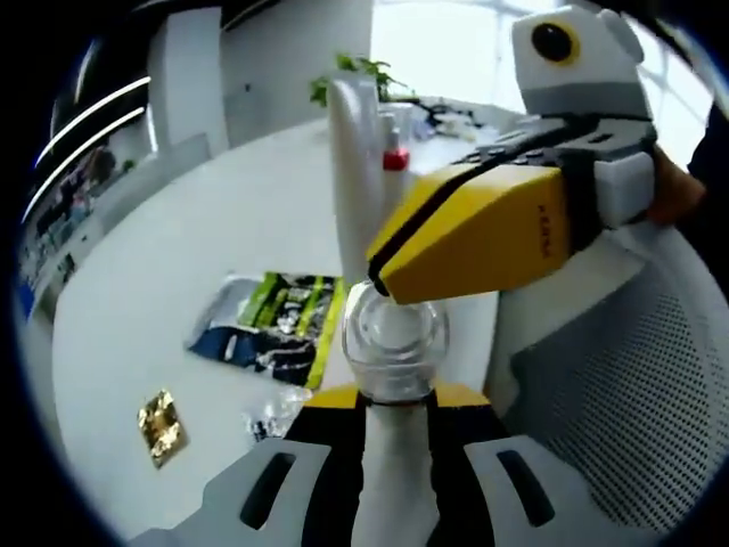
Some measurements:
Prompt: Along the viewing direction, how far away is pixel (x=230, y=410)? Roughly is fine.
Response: approximately 14 cm

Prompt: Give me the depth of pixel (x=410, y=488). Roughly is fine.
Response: approximately 11 cm

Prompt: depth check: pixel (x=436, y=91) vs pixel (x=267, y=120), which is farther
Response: pixel (x=267, y=120)

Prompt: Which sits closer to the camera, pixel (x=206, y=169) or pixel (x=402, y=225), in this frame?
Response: pixel (x=402, y=225)

